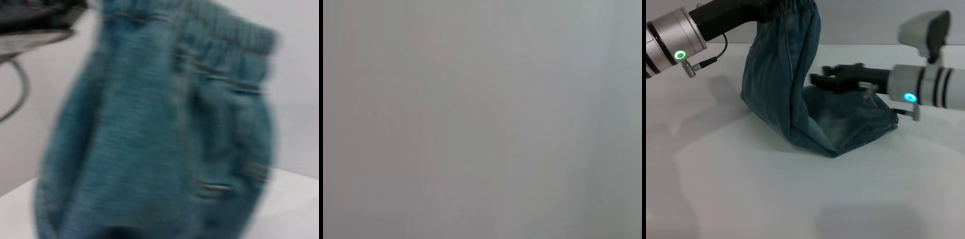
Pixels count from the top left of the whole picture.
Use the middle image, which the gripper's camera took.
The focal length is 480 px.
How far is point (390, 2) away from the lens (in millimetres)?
452

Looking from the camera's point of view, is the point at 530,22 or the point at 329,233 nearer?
the point at 329,233

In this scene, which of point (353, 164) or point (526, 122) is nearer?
point (353, 164)

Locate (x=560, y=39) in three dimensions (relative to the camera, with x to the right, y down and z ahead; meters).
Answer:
(0.126, -0.129, 0.809)

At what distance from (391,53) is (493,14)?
0.648 ft

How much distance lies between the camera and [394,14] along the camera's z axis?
0.46 m

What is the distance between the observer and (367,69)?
426mm

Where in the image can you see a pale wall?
(400, 142)

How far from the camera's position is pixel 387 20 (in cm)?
44.5

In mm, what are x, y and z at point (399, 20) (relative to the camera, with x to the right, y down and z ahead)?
(-78, -93, 459)

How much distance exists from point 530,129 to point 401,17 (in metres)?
0.33

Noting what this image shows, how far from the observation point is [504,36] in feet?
2.09

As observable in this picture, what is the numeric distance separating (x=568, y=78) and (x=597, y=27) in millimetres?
169

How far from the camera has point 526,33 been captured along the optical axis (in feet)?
2.27

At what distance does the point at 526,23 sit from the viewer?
27.15 inches

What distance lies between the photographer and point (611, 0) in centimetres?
102.1

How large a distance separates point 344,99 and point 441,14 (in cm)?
16.4
